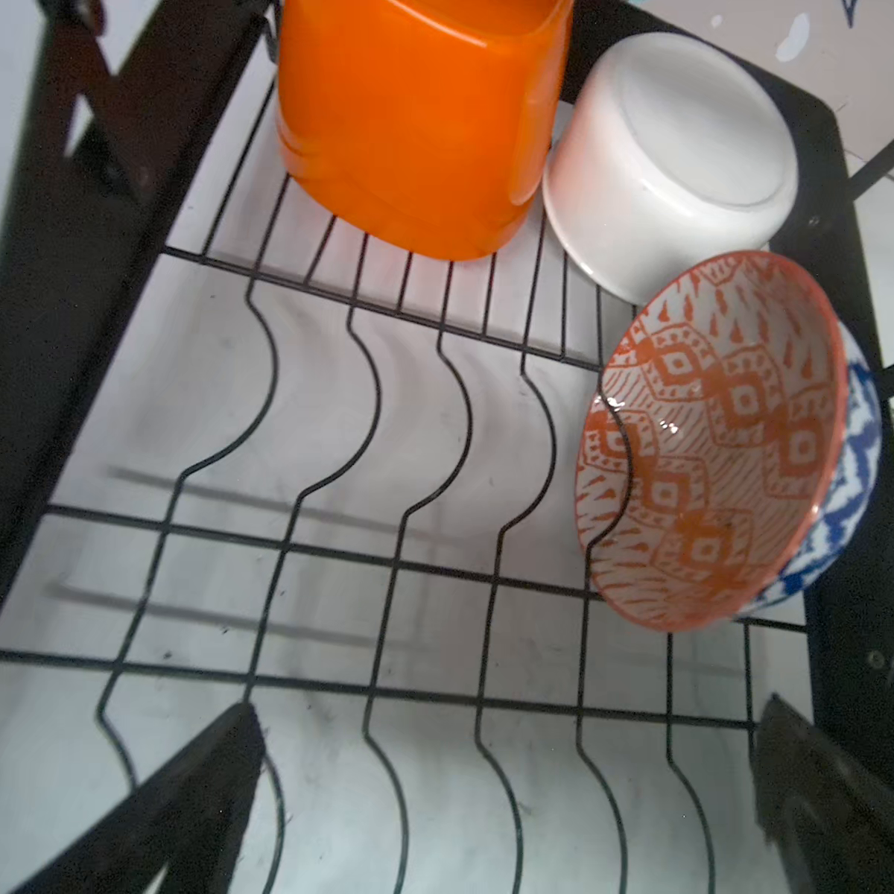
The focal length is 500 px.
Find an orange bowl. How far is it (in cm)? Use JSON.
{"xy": [416, 124], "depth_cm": 16.6}
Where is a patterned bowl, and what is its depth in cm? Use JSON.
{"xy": [717, 442], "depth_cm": 19.4}
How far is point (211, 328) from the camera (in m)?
0.193
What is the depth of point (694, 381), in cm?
20.3
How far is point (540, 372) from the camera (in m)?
0.226
